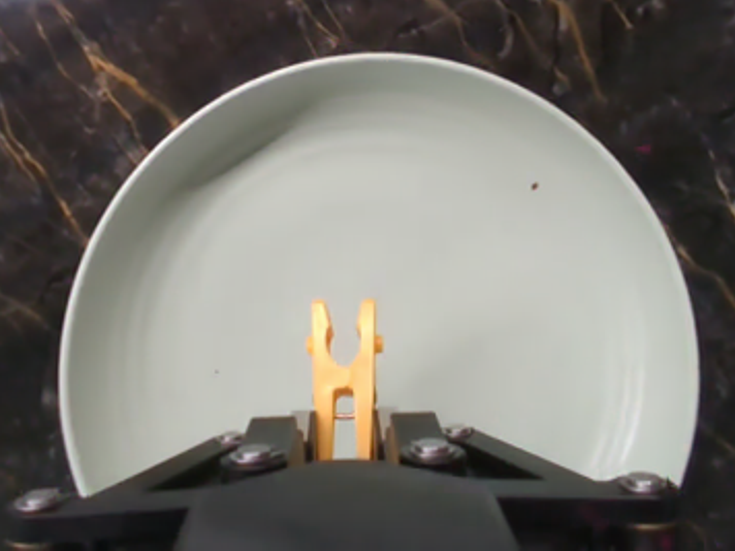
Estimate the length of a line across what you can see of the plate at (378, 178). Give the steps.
Physical size ≈ 18.7 cm
Edge pixels: (78, 277), (677, 263)
Size in the image = √((677 - 78)² + (277 - 263)²) = 599 px
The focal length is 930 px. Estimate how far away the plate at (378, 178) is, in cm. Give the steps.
Distance from the camera = focal length · physical size / size in the image = 930 · 18.7 / 599 = 29.0 cm
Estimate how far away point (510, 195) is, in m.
0.319
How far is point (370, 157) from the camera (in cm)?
31.8
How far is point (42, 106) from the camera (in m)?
0.321
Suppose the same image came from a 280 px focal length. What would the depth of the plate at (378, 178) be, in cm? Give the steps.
Distance from the camera = focal length · physical size / size in the image = 280 · 18.7 / 599 = 8.7 cm
